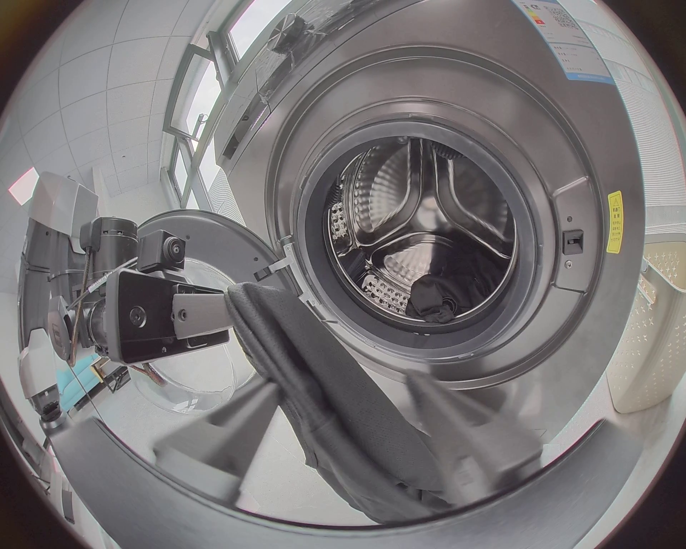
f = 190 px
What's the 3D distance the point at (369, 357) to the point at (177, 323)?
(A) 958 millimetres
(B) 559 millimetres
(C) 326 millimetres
(C) 326 millimetres
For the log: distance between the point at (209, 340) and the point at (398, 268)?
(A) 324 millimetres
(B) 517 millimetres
(B) 517 millimetres
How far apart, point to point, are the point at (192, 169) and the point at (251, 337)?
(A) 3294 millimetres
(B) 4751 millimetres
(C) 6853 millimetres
(A) 3294 millimetres
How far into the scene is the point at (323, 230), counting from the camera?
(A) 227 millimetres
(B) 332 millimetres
(B) 332 millimetres
